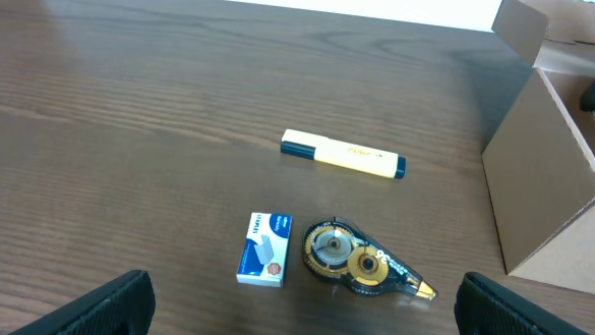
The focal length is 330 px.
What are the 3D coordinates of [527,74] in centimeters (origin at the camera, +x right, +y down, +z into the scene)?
(31.8, -12.8, 45.0)

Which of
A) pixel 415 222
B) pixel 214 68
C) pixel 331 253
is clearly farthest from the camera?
pixel 214 68

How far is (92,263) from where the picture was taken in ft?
0.76

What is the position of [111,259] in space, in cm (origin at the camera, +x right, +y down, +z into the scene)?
(-13.3, 6.5, 23.5)

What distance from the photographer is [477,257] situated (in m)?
0.25

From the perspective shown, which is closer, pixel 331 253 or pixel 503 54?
pixel 331 253

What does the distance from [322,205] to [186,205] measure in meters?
0.11

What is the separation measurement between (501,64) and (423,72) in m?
0.13

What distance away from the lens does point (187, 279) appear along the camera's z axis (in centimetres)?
22.7

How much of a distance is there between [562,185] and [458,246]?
0.284 ft

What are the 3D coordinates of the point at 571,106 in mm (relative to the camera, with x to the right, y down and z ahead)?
(228, -51, 270)

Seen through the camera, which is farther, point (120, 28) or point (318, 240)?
point (120, 28)

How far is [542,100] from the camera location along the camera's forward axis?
23.6cm

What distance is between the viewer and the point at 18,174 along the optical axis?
283 millimetres

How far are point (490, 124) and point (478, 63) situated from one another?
5.67 inches

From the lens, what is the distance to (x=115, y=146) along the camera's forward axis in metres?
0.31

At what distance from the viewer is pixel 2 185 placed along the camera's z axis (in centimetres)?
27.4

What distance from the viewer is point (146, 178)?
0.29 meters

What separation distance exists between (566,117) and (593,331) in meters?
0.14

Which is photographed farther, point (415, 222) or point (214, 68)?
point (214, 68)

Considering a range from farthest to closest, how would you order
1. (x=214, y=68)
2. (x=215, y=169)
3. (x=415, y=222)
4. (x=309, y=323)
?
(x=214, y=68), (x=215, y=169), (x=415, y=222), (x=309, y=323)

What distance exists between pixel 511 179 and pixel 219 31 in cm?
42.2

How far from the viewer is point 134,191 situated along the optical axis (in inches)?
10.90
